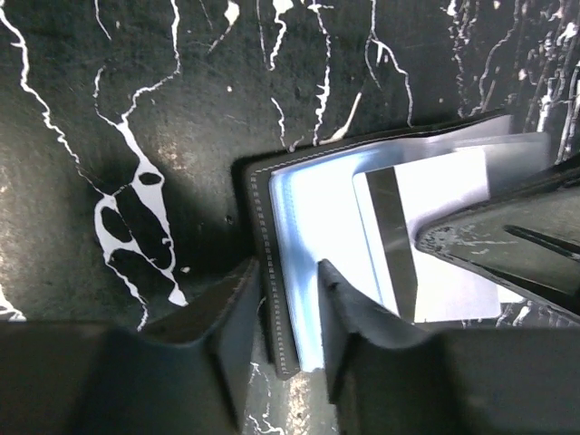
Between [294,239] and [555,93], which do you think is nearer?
[294,239]

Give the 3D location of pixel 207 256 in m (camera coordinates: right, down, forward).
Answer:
(-0.033, 0.014, 0.141)

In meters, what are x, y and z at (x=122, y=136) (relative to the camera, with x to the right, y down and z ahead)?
(-0.056, -0.028, 0.116)

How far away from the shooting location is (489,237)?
0.15 m

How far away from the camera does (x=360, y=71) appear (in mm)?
157

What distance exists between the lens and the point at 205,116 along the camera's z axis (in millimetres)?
128

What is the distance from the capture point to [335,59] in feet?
0.49

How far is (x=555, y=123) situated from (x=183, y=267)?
270mm

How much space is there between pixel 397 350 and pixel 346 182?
0.12m

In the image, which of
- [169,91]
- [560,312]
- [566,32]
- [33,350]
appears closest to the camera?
[33,350]

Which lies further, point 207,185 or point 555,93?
point 555,93

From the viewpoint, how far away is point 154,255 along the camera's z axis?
13.0cm

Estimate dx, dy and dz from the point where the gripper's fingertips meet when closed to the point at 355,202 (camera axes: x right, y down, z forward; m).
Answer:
(0.031, -0.028, 0.012)

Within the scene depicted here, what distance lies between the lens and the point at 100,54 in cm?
10.8

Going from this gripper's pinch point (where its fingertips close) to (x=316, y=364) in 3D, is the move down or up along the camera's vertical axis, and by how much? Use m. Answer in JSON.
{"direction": "down", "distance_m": 0.051}

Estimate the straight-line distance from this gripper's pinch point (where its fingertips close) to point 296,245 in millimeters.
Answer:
11

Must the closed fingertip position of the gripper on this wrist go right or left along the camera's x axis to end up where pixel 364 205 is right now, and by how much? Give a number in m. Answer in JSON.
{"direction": "right", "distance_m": 0.035}

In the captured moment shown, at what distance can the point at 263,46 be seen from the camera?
0.13m

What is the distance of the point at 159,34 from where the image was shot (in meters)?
0.12

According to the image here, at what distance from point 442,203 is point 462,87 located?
81 millimetres

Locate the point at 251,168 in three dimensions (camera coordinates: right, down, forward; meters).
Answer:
(-0.016, -0.021, 0.140)

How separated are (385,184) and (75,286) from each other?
127 mm

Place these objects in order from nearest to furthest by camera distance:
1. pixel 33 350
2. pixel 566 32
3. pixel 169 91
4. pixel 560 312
pixel 33 350 < pixel 169 91 < pixel 560 312 < pixel 566 32

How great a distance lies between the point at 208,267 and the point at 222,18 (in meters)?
0.09

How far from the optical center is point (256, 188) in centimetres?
14.2

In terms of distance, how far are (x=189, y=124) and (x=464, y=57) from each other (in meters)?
0.15
